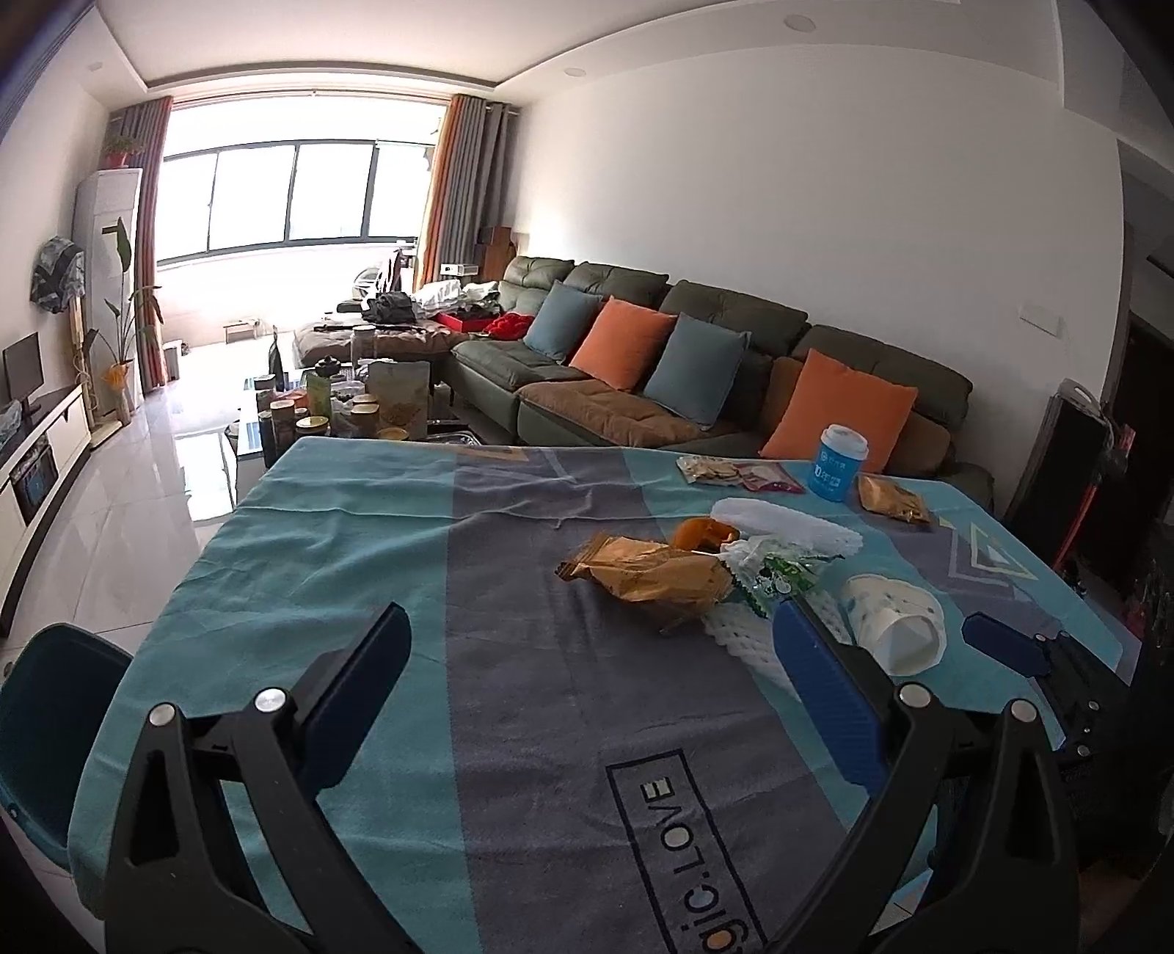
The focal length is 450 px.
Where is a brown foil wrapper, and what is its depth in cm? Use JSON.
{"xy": [679, 584], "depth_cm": 25.2}
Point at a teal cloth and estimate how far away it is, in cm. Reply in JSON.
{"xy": [344, 531], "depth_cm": 28.2}
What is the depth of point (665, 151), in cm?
203.0
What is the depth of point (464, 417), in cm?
222.4
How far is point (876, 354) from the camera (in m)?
1.330
